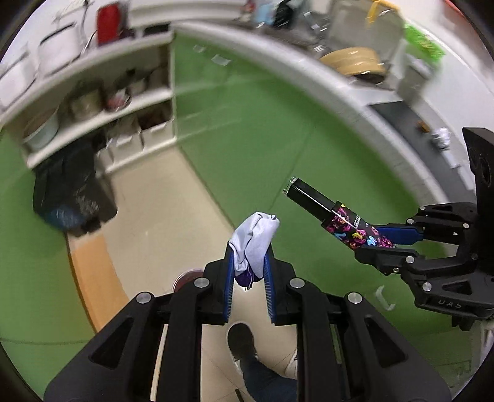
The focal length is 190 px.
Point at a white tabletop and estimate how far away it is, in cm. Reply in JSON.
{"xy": [309, 70], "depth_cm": 24.7}
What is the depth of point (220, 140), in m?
0.644
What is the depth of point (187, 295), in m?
0.066
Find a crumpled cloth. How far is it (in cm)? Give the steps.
Position in the image: (255, 238)
Opposite edges: (238, 284), (260, 212)
Size in the image = √((260 − 238)² + (284 − 212)²) = 75 px
Actual size ≈ 4.5 cm
Distance = focal length × actual size ÷ size in the image = 190 × 4.5 ÷ 75 = 11.4 cm
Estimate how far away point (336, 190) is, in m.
0.326
